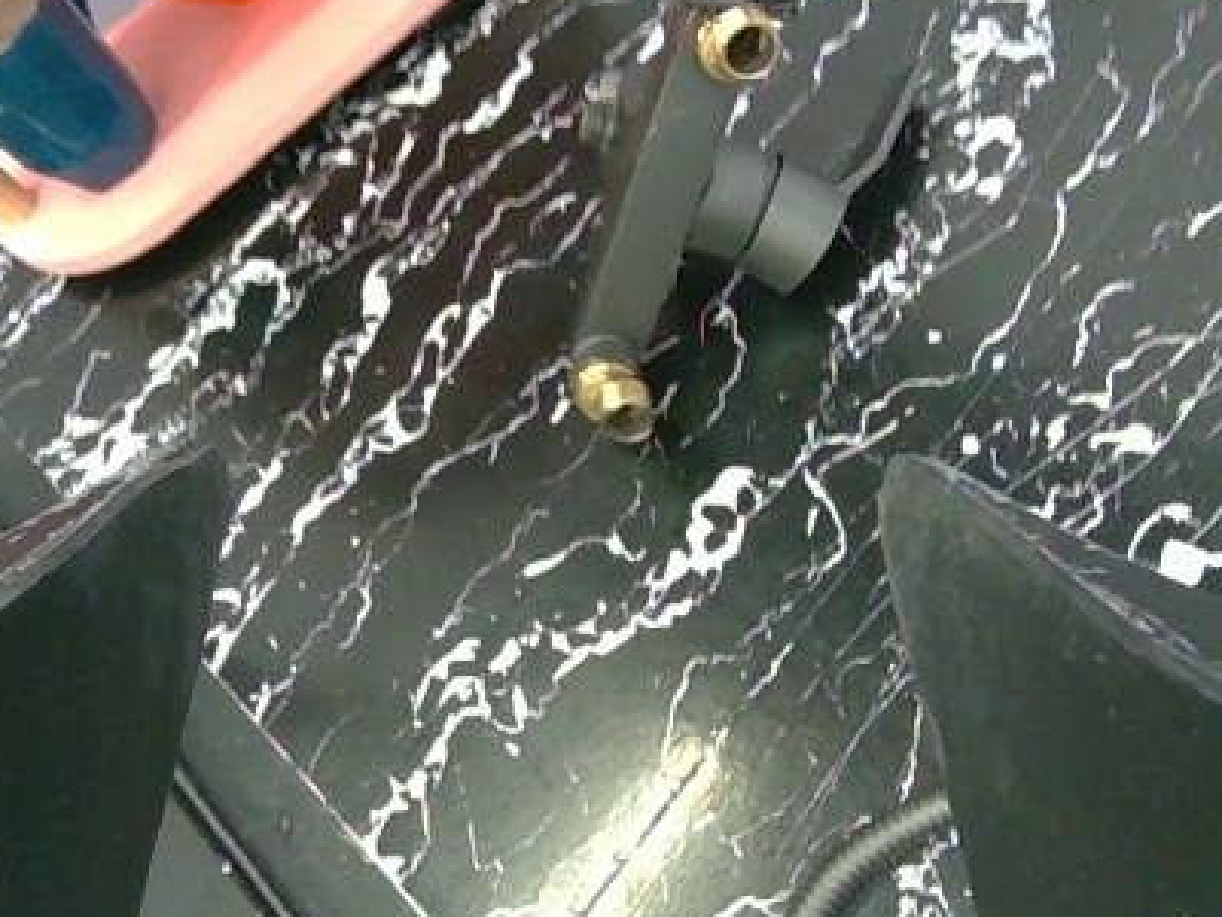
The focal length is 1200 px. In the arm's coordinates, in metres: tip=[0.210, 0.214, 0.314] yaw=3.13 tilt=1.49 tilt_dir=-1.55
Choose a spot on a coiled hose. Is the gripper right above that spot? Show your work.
Coiled hose: at (854, 860)
Where the gripper would land: (901, 880)
Gap right in the image ~ -0.012 m
Gap up in the image ~ 0.005 m
Image right, in the arm's axes = (cos(yaw), sin(yaw)) = (cos(3.13), sin(3.13)) = (-1.000, 0.012)
Image up, in the arm's axes = (-sin(yaw), cos(yaw)) = (-0.012, -1.000)
Move = gap right * image right + gap up * image up = -0.012 * (-1.000, 0.012) + 0.005 * (-0.012, -1.000) = (0.012, -0.005) m
New position = tip + move = (0.210, 0.214) + (0.012, -0.005) = (0.222, 0.209) m
Distance to move = sqrt(0.012**2 + (-0.005)**2) = 0.013 m
Lined up (within 0.02 m)? 0.013 < 0.02, so yes
